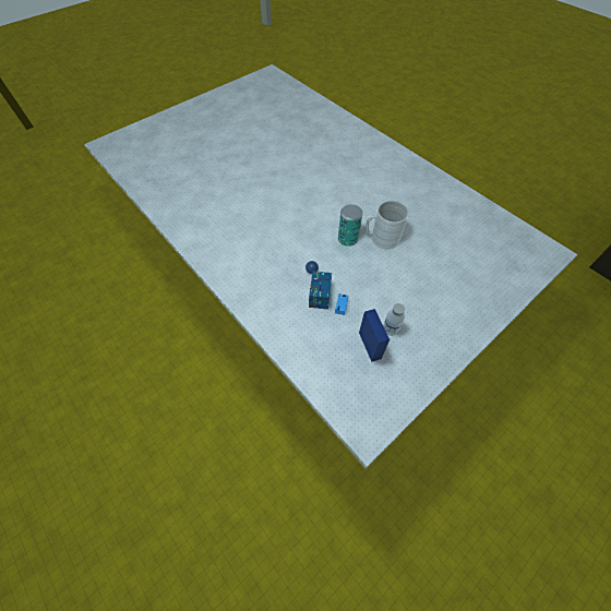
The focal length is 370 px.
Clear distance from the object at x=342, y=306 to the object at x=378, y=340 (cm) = 6.5 centimeters
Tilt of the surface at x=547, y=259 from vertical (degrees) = 90 degrees
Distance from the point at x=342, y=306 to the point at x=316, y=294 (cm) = 8.2 centimeters
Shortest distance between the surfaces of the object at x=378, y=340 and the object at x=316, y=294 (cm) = 11.1 centimeters
